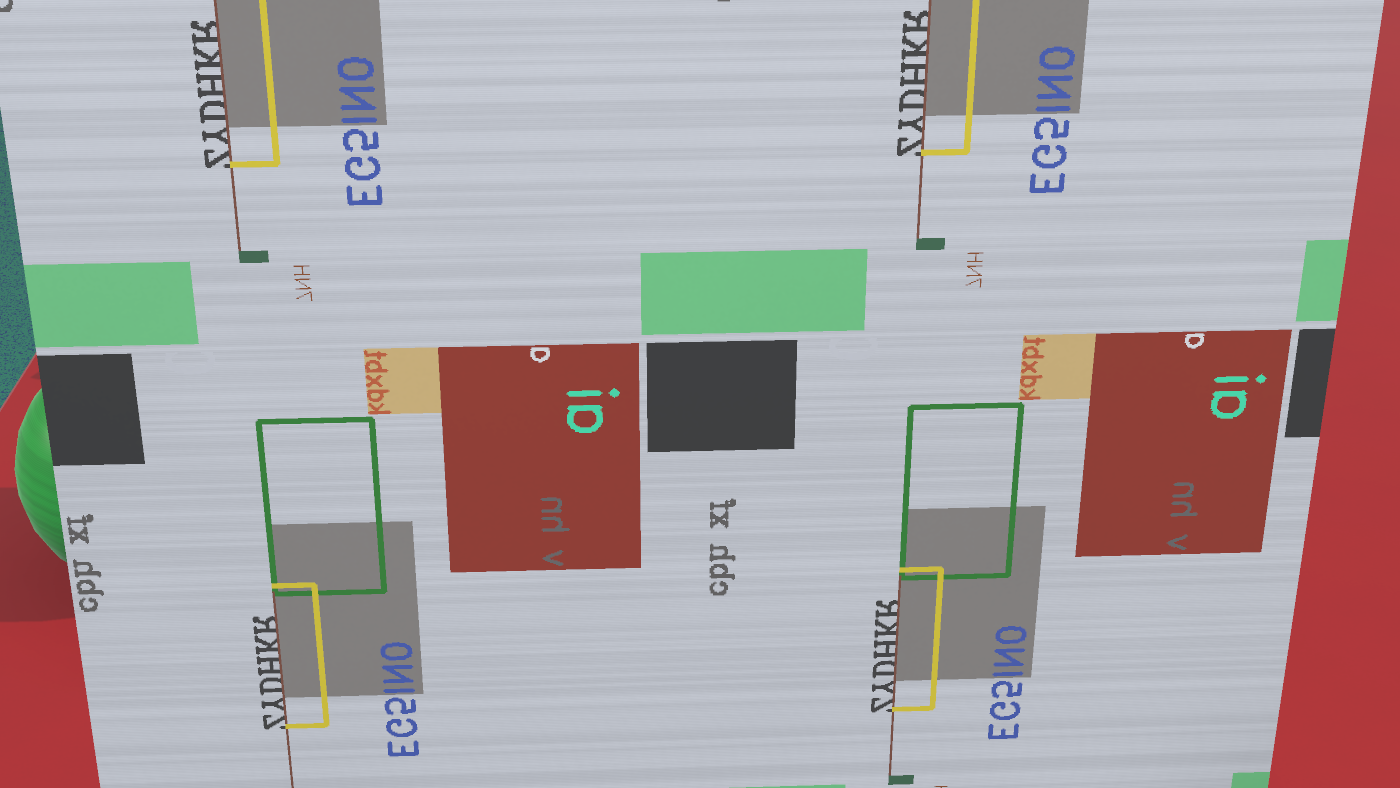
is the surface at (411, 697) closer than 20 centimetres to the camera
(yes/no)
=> No
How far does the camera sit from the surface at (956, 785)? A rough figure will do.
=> The camera is separated from the surface at (956, 785) by 42 centimetres.
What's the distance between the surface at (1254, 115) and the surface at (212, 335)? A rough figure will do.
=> The vector from the surface at (1254, 115) to the surface at (212, 335) has a length of 16 centimetres.
